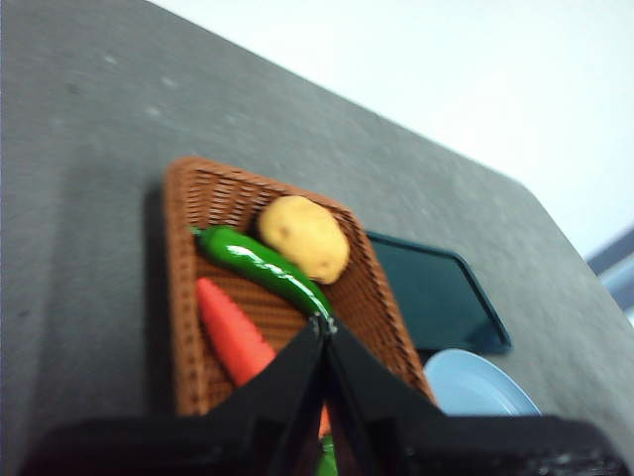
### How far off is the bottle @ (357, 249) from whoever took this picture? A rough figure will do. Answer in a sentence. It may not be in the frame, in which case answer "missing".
missing

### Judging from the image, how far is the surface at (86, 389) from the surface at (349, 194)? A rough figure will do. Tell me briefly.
Just about 0.41 m.

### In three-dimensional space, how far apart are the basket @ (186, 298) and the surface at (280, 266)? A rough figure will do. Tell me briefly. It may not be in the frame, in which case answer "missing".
Best guess: 0.11 m.

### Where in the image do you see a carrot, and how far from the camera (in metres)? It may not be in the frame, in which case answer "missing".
(233, 340), 0.30 m

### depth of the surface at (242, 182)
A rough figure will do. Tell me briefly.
Depth: 0.38 m.

